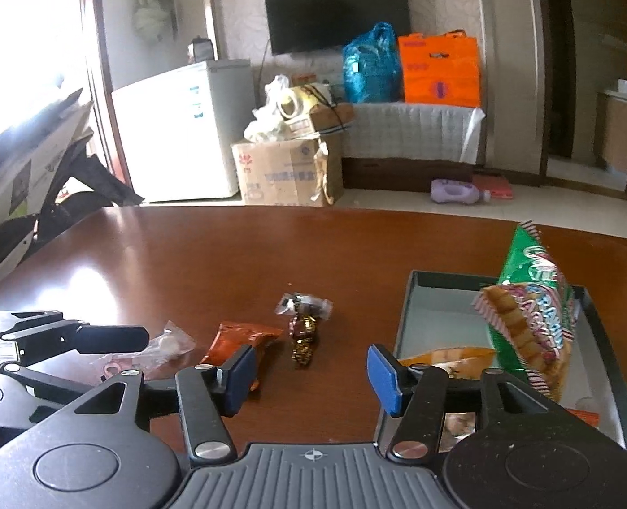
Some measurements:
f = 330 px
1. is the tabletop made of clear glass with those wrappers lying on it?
no, it's a shiny brown tabletop
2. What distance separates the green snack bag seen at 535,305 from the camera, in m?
About 0.16 meters from the camera.
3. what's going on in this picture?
a black gripper with blue fingertips is over a shiny brown table with some wrapped snacks and a tray holding more packets, with boxes and bags in the room behind.
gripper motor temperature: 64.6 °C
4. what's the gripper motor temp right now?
64.6 °C
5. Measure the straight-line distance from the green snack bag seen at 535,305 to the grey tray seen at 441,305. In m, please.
Somewhere around 0.12 meters.
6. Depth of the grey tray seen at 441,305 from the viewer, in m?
Maybe 0.28 meters.
